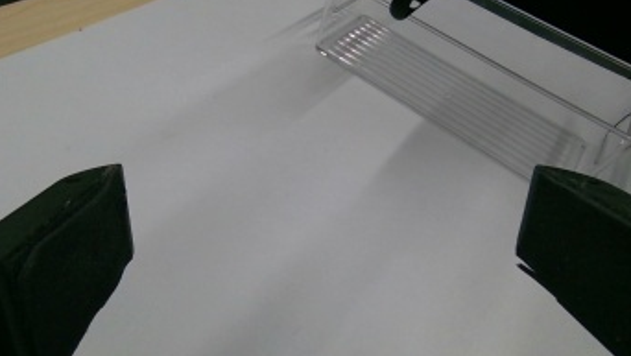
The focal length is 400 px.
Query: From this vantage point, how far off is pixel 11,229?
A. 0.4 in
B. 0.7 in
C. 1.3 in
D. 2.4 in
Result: D
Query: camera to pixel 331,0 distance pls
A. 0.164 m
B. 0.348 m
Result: B
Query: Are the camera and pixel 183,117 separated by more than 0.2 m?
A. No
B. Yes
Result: B
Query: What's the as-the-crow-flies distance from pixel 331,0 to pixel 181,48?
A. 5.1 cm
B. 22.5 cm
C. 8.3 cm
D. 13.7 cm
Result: D
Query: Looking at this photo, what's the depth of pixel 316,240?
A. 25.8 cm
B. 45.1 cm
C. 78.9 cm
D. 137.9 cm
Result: A
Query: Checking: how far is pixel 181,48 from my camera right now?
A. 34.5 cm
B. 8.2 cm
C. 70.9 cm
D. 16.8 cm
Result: A
